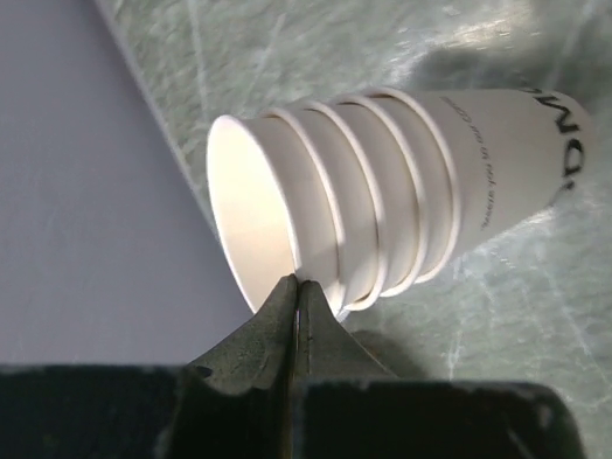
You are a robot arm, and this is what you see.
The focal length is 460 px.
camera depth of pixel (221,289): 49.1 cm
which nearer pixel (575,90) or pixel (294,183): pixel (294,183)
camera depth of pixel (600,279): 31.7 cm
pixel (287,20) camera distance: 34.6 cm
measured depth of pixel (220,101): 40.2 cm
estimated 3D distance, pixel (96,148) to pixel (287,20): 20.8 cm
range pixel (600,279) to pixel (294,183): 28.0 cm
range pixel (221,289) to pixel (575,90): 36.7 cm
